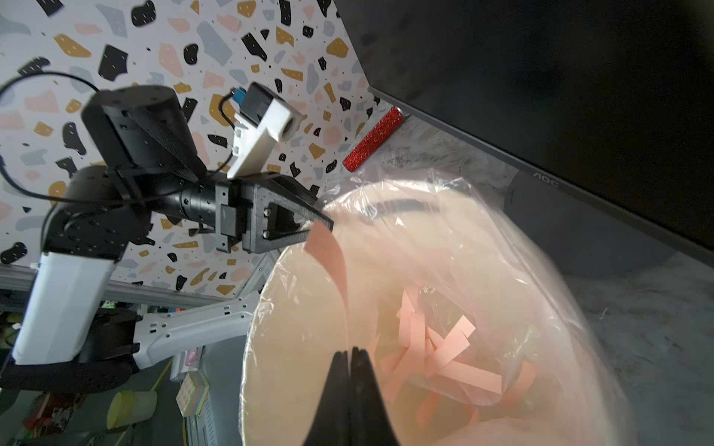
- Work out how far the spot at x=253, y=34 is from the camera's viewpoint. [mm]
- Close to 543 mm.
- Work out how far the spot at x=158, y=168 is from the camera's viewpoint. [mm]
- Close to 235 mm.
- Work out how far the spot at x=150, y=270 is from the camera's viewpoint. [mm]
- Close to 650 mm.
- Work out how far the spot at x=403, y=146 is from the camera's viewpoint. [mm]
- Close to 609 mm.
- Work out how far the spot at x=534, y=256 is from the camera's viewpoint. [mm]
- Close to 129 mm.
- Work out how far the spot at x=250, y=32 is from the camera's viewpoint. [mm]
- Close to 539 mm.
